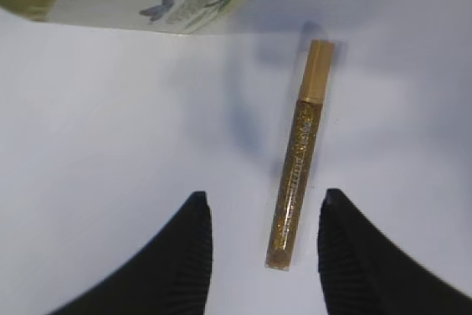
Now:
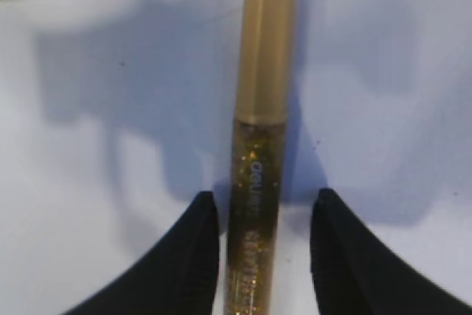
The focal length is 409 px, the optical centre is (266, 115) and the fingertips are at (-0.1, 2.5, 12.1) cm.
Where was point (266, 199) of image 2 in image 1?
[308, 142]
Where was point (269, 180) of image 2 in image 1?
[311, 132]
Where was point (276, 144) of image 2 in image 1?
[318, 114]
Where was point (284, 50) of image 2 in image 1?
[326, 67]
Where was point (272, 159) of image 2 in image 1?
[315, 121]
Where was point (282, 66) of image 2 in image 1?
[325, 74]
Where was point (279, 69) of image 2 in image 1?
[323, 76]
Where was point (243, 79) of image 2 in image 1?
[305, 78]
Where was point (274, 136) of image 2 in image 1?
[317, 110]
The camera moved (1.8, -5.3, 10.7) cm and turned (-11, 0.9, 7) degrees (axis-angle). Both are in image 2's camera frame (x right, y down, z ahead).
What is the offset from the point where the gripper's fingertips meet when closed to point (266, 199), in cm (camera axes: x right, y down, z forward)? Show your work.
Same point in image 1: (308, 142)
Lens distortion: small
Without the rotation = (308, 142) rotated by (11, -0.9, -7) degrees = (300, 58)
Shift in y = 58 - 199 = -141 px
Pixels from centre = 58 - 115 = -57 px
Depth = (focal length * move down - pixels from centre * move ahead) / shift = (409 * (-5.3) - (-57) * 10.7) / (-141) = (-2167.7 - (-609.9)) / (-141) = -1557.8 / (-141) = 11.0 cm
Right of the camera = (x - centre x) * depth / focal length = (266 - 266) * 11.0 / 409 = 0.0 cm
Down from the camera = (y - centre y) * depth / focal length = (199 - 115) * 11.0 / 409 = 2.3 cm
From the fingertips = (right, down, depth) - fingertips = (0.0, 2.3, 11.0) - (-0.1, 2.5, 12.1) = (0.1, -0.2, -1.1) cm
Would closing now pinch that exact spot? yes
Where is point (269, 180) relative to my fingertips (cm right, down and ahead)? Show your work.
Same point in image 1: (311, 132)
Lens distortion: small
Without the rotation = (311, 132) rotated by (11, -0.9, -7) degrees = (302, 48)
Shift in y = 48 - 180 = -132 px
Pixels from centre = 48 - 115 = -67 px
Depth = (focal length * move down - pixels from centre * move ahead) / shift = (409 * (-5.3) - (-67) * 10.7) / (-132) = (-2167.7 - (-716.9)) / (-132) = -1450.8 / (-132) = 11.0 cm
Right of the camera = (x - centre x) * depth / focal length = (269 - 266) * 11.0 / 409 = 0.1 cm
Down from the camera = (y - centre y) * depth / focal length = (180 - 115) * 11.0 / 409 = 1.7 cm
From the fingertips = (right, down, depth) - fingertips = (0.1, 1.7, 11.0) - (-0.1, 2.5, 12.1) = (0.2, -0.8, -1.1) cm
Would closing now pinch that exact spot? maybe
